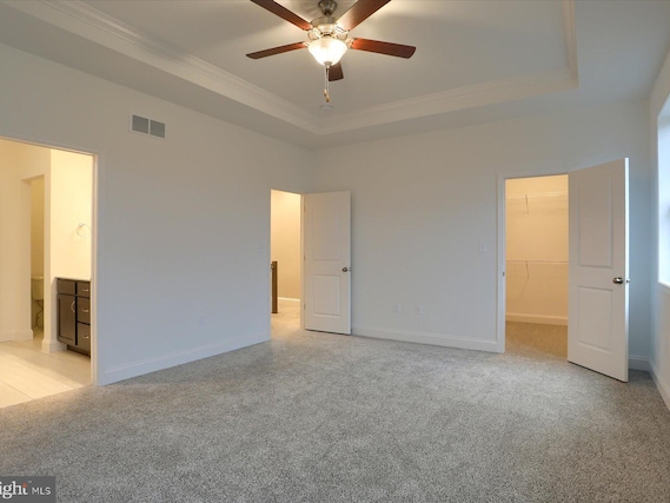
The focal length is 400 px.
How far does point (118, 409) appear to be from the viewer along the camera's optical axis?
2.98 metres

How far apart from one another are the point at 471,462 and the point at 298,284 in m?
6.56

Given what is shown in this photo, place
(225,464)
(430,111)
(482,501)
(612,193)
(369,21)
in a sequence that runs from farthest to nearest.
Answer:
(430,111) > (612,193) > (369,21) > (225,464) > (482,501)

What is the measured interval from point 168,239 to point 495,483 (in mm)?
3470

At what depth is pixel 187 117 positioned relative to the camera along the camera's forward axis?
4219 millimetres

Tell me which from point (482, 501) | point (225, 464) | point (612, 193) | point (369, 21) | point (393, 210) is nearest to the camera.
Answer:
point (482, 501)

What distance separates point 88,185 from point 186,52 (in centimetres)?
242

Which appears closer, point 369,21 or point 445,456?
point 445,456

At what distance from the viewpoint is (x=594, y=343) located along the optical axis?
3.72 m

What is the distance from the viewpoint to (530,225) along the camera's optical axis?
21.2 ft

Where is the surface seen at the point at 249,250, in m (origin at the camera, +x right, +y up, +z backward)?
(-1.05, 0.01, -4.91)

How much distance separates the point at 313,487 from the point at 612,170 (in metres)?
3.63

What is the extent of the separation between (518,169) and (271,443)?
3.76m

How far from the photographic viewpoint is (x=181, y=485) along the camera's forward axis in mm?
2002

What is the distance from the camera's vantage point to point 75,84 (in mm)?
3348

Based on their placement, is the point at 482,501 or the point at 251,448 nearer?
the point at 482,501

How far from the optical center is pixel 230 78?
3.85 m

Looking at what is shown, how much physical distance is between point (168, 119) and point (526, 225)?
5.51 metres

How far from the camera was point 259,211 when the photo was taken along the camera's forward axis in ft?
16.6

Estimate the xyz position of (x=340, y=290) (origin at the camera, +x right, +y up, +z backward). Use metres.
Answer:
(0.09, -0.54, -5.55)

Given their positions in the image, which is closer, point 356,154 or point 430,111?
point 430,111

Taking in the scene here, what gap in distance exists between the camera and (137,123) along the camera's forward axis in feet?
12.4

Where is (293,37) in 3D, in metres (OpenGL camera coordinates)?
(-0.33, 1.71, -3.17)
